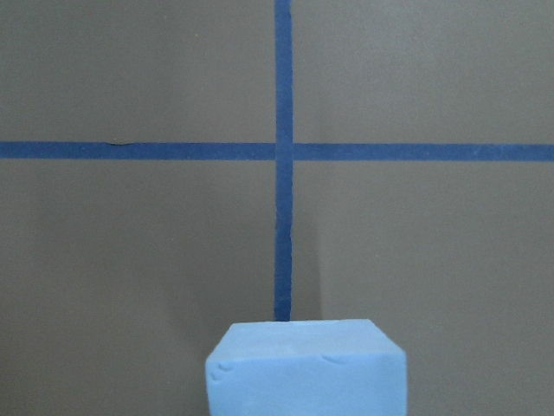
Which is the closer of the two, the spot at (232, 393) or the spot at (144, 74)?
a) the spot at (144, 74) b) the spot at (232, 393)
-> b
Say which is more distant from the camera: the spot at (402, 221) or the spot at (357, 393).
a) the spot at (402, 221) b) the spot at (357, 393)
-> a
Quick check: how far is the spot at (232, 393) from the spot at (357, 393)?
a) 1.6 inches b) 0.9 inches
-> a
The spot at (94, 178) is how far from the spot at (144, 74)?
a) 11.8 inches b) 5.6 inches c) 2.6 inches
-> c
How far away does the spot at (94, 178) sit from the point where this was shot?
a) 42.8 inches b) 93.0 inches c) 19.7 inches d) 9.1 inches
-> d
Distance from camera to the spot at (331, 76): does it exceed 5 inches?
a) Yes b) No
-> a
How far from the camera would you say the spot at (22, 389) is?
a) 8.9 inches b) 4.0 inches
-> a
